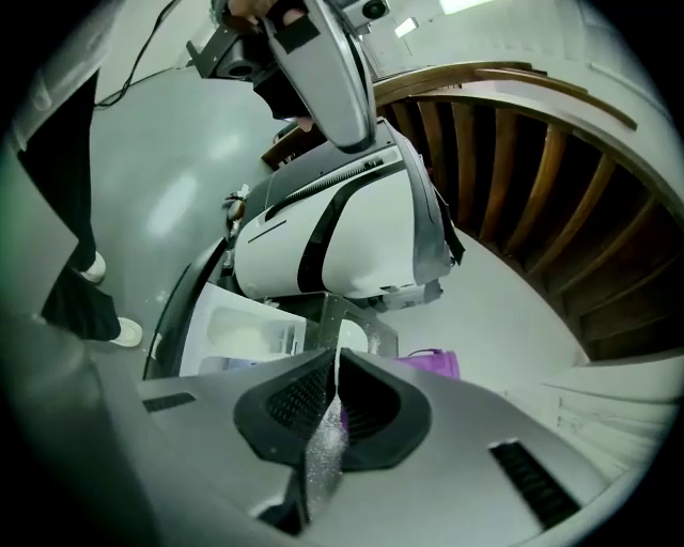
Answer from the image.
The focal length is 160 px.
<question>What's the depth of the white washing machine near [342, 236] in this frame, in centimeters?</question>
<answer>It's roughly 45.8 cm from the lens.</answer>
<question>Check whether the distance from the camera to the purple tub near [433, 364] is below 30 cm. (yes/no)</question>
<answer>Yes</answer>
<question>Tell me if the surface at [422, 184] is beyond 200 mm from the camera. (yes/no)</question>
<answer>Yes</answer>
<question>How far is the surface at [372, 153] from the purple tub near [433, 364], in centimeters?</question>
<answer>Looks like 56.8 cm.</answer>
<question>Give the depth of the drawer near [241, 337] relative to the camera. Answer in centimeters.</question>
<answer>It's 17.6 cm away.</answer>
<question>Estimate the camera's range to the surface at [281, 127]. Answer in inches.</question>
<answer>It's about 56.1 in away.</answer>
